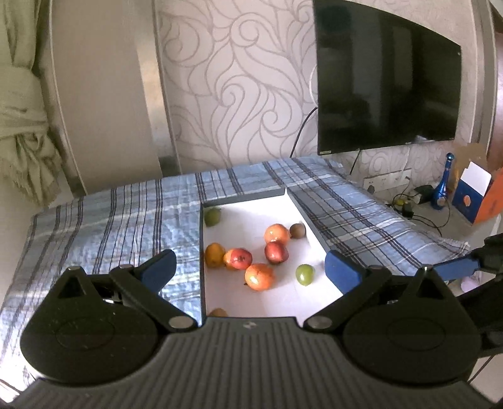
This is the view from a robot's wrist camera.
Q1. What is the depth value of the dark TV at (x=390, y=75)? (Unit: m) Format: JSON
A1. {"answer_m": 0.659}

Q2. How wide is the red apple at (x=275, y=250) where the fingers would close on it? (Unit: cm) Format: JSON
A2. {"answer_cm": 3.1}

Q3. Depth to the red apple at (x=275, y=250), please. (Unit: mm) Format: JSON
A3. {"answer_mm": 320}

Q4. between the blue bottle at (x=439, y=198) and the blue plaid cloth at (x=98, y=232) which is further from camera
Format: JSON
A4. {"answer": "blue bottle"}

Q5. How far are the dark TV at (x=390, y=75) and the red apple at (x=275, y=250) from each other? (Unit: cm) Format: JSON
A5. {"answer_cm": 77.6}

